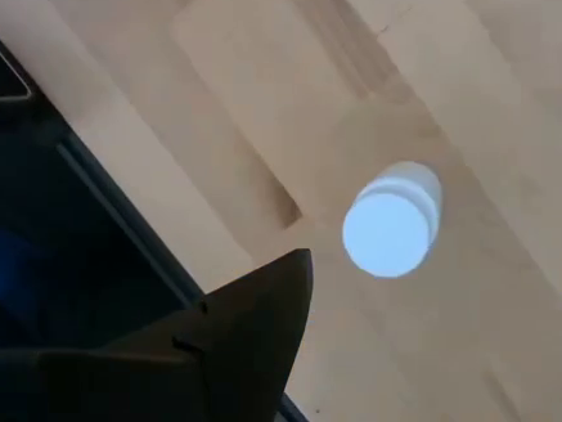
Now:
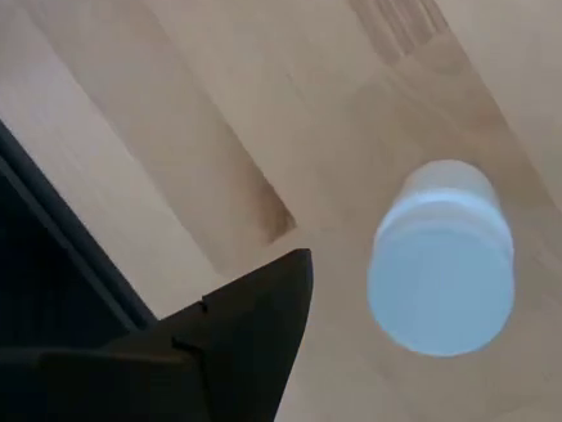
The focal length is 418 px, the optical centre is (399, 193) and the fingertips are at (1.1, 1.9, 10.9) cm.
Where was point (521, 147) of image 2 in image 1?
[455, 149]
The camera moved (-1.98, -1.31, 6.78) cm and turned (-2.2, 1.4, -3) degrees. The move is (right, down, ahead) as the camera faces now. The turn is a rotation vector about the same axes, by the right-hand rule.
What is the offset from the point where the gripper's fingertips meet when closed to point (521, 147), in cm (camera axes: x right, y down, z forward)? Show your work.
Match in image 1: (455, 149)
Lens distortion: small
Corrected for the turn = (455, 149) rotated by (2.2, -1.4, 3) degrees = (448, 136)
Disparity in x = 448 - 521 = -73 px
Pixels from centre = 448 - 399 = 49 px
Depth = (focal length · move right - pixels from centre · move ahead) / disparity = (418 · (-1.98) - 49 · 6.78) / (-73) = (-827.64 - 332.22) / (-73) = -1159.86 / (-73) = 15.9 cm
Right of the camera = (x - centre x) · depth / focal length = (521 - 399) · 15.9 / 418 = 4.6 cm
Down from the camera = (y - centre y) · depth / focal length = (147 - 193) · 15.9 / 418 = -1.7 cm
From the fingertips = (right, down, depth) - fingertips = (4.6, -1.7, 15.9) - (1.1, 1.9, 10.9) = (3.5, -3.6, 5.0) cm
Between the fingers? no
